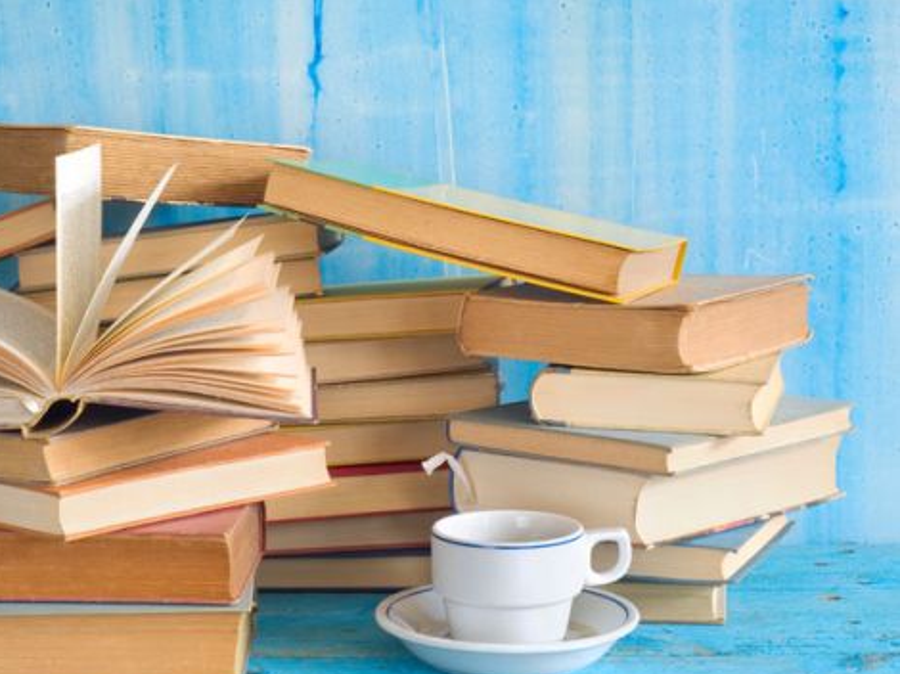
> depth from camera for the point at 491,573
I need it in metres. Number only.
1.150
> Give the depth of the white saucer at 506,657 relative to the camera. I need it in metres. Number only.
1.152
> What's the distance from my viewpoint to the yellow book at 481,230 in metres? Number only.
1.228
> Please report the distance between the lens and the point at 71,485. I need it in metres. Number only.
1.138
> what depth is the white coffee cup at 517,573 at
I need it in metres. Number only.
1.147
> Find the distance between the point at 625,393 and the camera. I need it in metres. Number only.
1.218
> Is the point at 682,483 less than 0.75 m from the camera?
No
